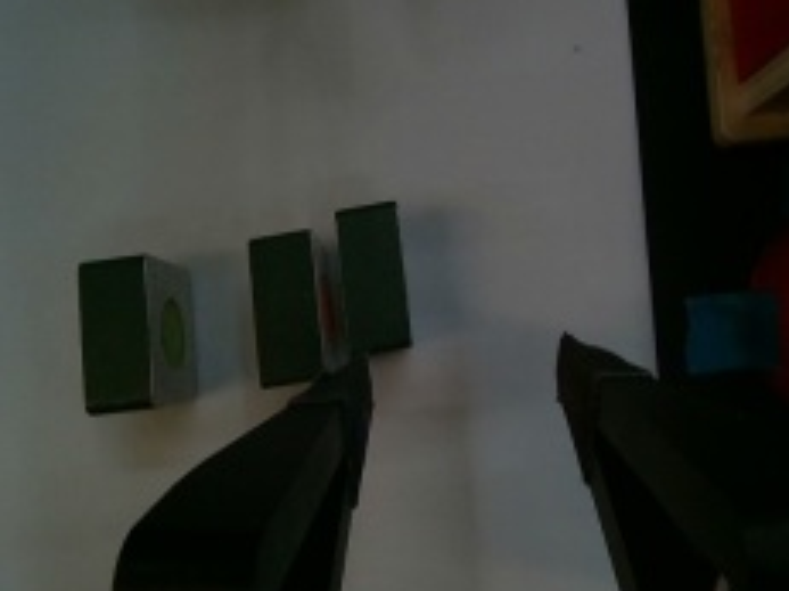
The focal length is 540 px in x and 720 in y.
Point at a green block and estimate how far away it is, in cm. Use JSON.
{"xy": [370, 240], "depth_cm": 18.1}
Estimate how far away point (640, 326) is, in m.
0.220
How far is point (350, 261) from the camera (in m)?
0.180
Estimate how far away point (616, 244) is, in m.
0.221
